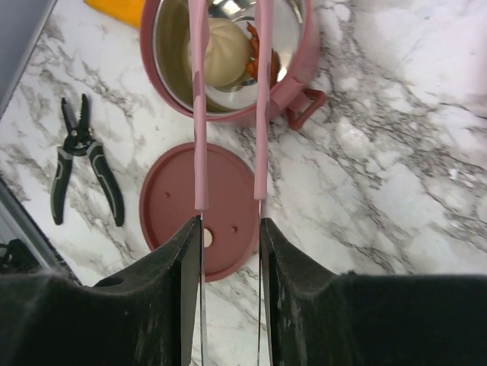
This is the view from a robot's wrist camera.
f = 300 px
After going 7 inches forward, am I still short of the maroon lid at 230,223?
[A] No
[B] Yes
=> [A] No
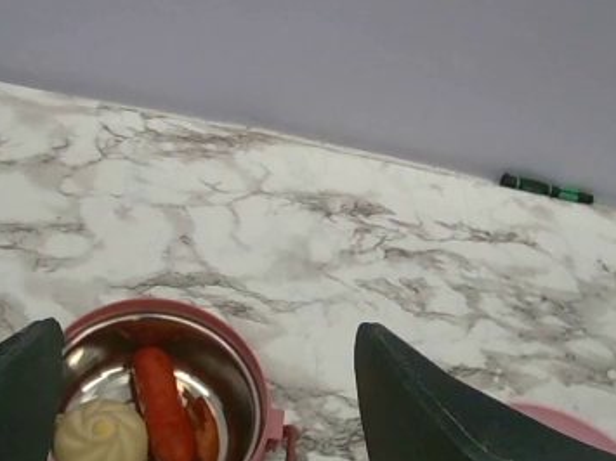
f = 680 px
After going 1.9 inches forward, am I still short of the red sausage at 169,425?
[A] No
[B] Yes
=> [B] Yes
